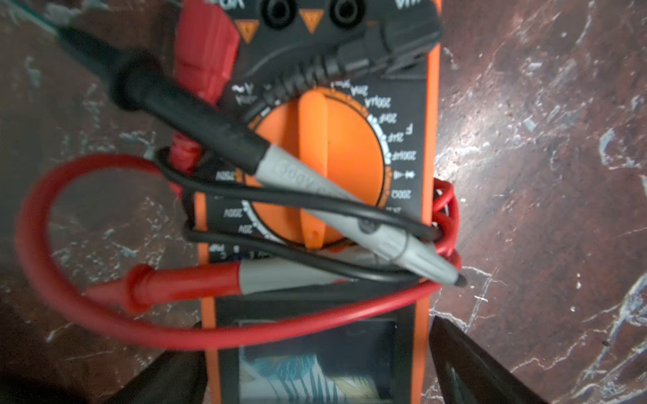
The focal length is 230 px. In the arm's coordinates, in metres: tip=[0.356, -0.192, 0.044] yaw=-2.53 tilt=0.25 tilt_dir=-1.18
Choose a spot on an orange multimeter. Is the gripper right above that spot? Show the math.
Orange multimeter: at (358, 128)
Where the gripper would land: (323, 329)
Error right in the image ≈ 0.010 m
Error up in the image ≈ 0.075 m
Image right, in the arm's axes = (cos(yaw), sin(yaw)) = (cos(-2.53), sin(-2.53)) = (-0.819, -0.574)
Image up, in the arm's axes = (-sin(yaw), cos(yaw)) = (0.574, -0.819)
Move = error right · image right + error up · image up = 0.010 · (-0.819, -0.574) + 0.075 · (0.574, -0.819) = (0.035, -0.067) m
Goal = tip + move = (0.356, -0.192) + (0.035, -0.067) = (0.391, -0.259) m
Distance to move = √(0.035² + (-0.067)²) = 0.076 m
Lined up (within 0.02 m)? 0.076 ≥ 0.02, so no
